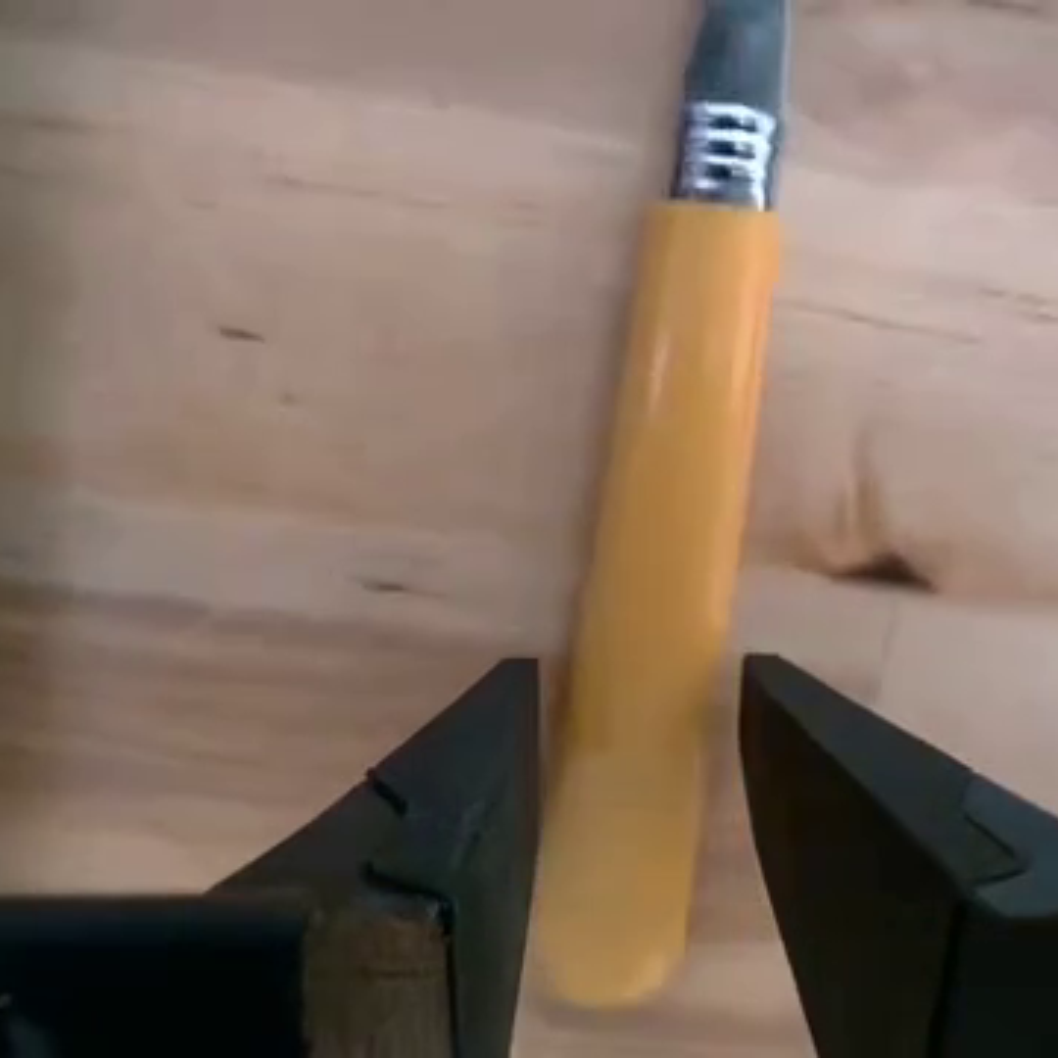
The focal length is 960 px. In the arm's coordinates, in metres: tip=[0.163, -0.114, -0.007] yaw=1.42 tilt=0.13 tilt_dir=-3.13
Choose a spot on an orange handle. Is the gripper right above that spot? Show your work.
Orange handle: at (668, 504)
Where the gripper would land: (652, 682)
Gap right in the picture ≈ 0.001 m
Gap up in the picture ≈ 0.021 m
Picture right, in the arm's axes = (cos(yaw), sin(yaw)) = (cos(1.42), sin(1.42)) = (0.150, 0.989)
Picture up, in the arm's axes = (-sin(yaw), cos(yaw)) = (-0.989, 0.150)
Move = gap right × picture right + gap up × picture up = 0.001 × (0.150, 0.989) + 0.021 × (-0.989, 0.150) = (-0.021, 0.004) m
Target = tip + move = (0.163, -0.114) + (-0.021, 0.004) = (0.142, -0.110) m
Distance to move = √((-0.021)² + 0.004²) = 0.021 m
Lined up (within 0.02 m)? 0.021 ≥ 0.02, so no
